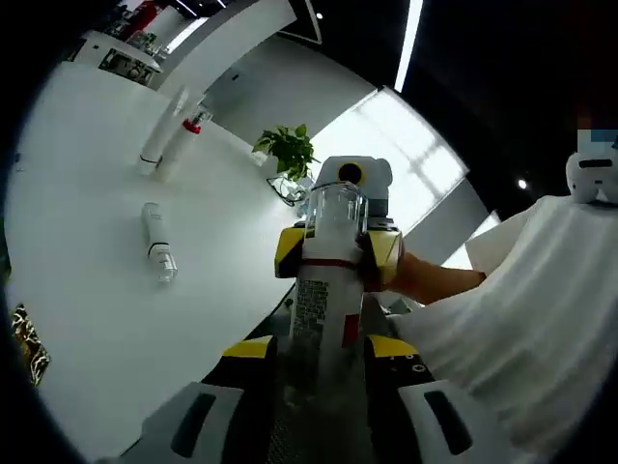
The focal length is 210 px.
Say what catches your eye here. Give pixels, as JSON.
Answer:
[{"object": "white table", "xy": [87, 193]}, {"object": "clear-capped bottle", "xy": [323, 289]}]

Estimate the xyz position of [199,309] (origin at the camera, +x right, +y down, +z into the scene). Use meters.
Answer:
(-0.152, 0.083, 0.219)

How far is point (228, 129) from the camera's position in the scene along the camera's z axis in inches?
96.83

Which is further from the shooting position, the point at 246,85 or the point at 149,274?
the point at 246,85

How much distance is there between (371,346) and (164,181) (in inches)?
17.37

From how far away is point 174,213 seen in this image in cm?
29.0

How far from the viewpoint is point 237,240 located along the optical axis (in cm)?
41.3

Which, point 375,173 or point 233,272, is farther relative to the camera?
point 233,272

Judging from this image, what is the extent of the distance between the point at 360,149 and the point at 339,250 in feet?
8.668

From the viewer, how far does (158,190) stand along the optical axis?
28.1cm

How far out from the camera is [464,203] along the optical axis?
226.3cm

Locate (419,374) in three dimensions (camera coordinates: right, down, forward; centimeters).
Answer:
(4.3, 5.5, 6.6)

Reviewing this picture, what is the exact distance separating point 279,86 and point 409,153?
2.094m

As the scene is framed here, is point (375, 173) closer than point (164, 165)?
Yes

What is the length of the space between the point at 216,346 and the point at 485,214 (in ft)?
10.914

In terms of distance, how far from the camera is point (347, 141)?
93.84 inches

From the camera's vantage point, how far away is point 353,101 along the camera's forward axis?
2.258 meters

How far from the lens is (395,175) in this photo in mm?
2366
